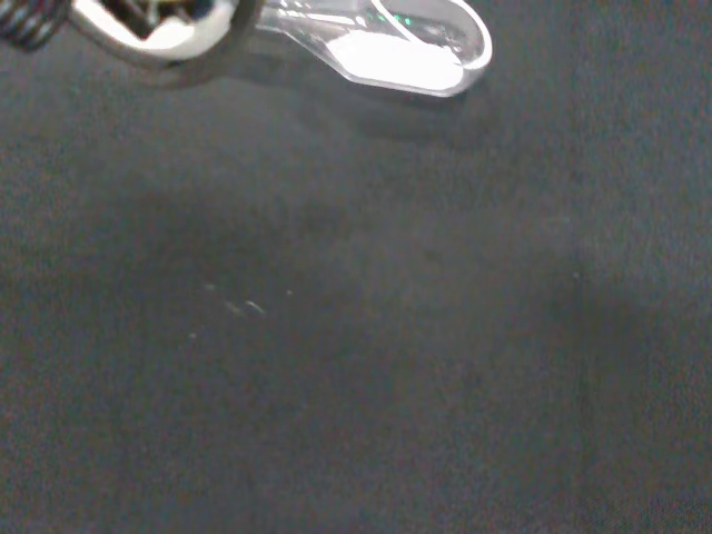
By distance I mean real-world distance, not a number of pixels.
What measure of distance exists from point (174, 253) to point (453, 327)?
8.6 cm

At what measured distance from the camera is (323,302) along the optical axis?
20.1cm

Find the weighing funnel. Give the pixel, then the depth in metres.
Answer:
[406,43], 0.235 metres

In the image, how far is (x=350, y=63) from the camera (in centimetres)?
23.9

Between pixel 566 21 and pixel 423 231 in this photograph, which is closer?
pixel 423 231

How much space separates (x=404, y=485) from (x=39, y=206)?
0.134 m

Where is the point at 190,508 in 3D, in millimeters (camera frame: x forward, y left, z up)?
(170, 42, -60)

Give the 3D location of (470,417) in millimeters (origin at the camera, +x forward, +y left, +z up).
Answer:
(190, -31, -42)

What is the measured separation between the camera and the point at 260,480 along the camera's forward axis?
0.175 metres

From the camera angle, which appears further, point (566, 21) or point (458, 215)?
point (566, 21)

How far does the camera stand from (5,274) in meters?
0.193

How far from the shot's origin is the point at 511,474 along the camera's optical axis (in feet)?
0.604

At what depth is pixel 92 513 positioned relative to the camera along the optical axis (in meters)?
0.167

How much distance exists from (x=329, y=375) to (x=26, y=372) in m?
0.080

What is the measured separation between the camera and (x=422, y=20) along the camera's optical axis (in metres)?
0.234

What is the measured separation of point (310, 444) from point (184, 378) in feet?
0.127

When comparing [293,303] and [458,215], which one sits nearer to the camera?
[293,303]

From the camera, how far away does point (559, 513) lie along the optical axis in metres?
0.181
